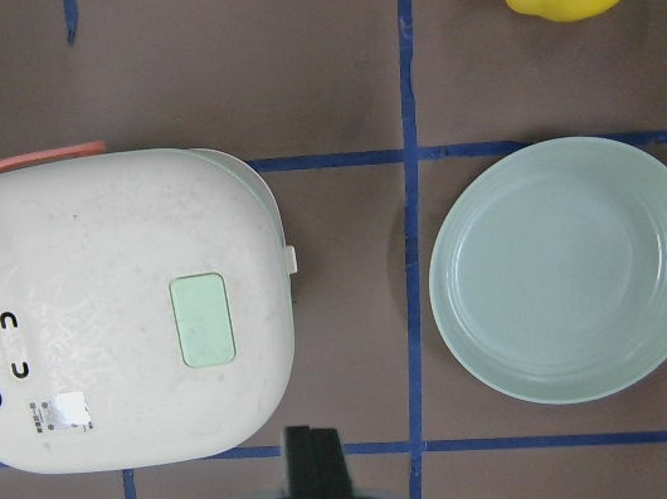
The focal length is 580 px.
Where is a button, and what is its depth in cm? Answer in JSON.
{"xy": [203, 318], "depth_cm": 27.8}
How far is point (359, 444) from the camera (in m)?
0.49
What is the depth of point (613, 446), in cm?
47.8
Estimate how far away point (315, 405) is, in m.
0.48
